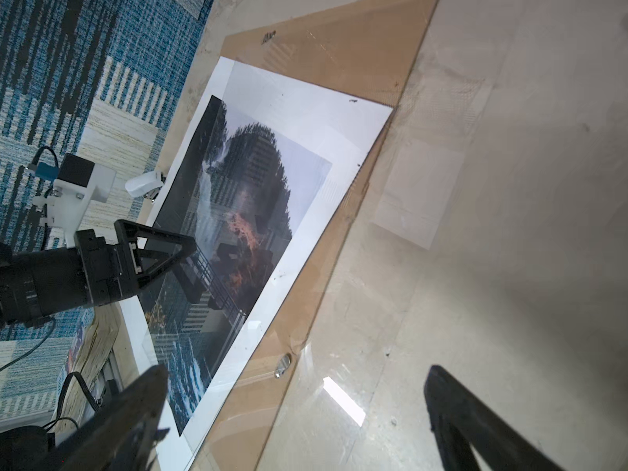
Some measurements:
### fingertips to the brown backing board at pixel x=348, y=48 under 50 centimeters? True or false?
true

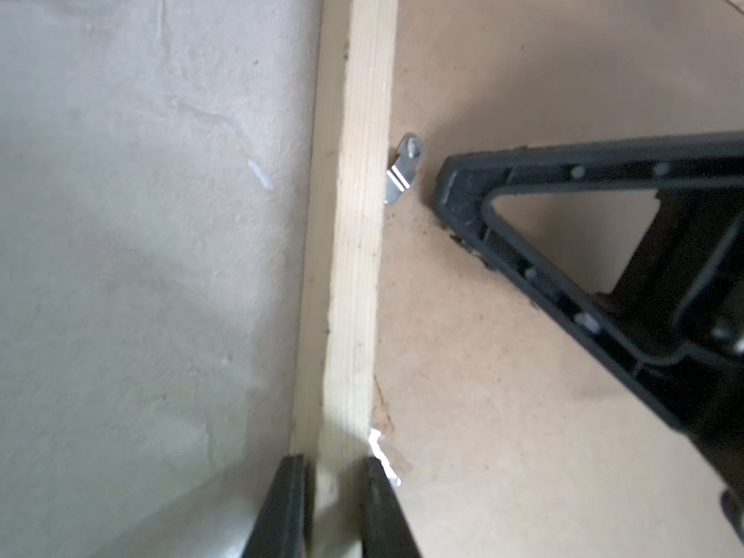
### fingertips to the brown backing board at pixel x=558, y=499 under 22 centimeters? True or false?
true

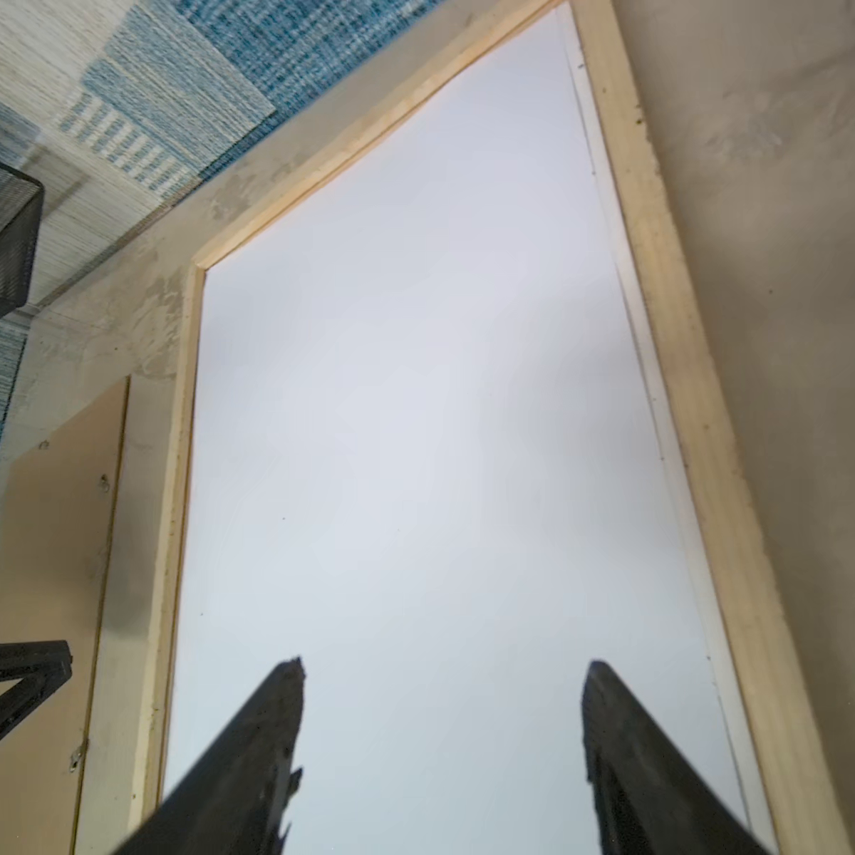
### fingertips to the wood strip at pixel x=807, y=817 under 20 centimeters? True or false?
true

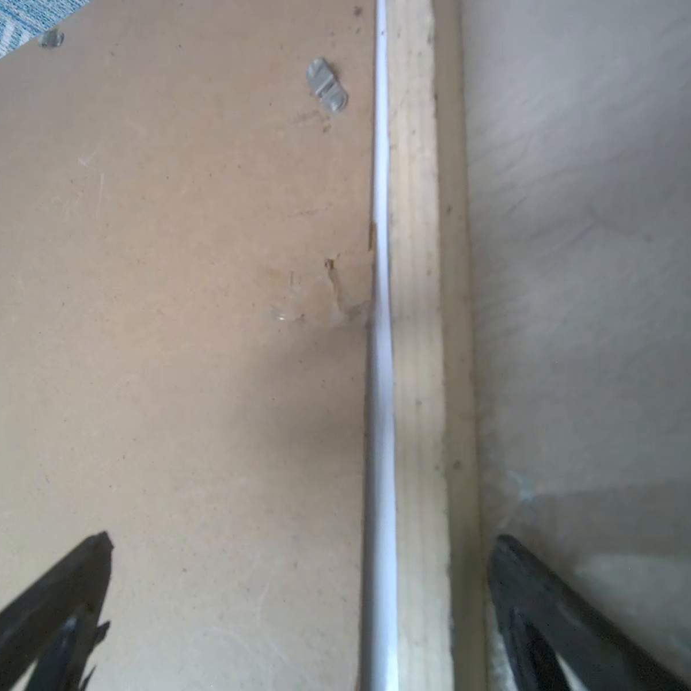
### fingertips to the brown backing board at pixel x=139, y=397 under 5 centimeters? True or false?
false

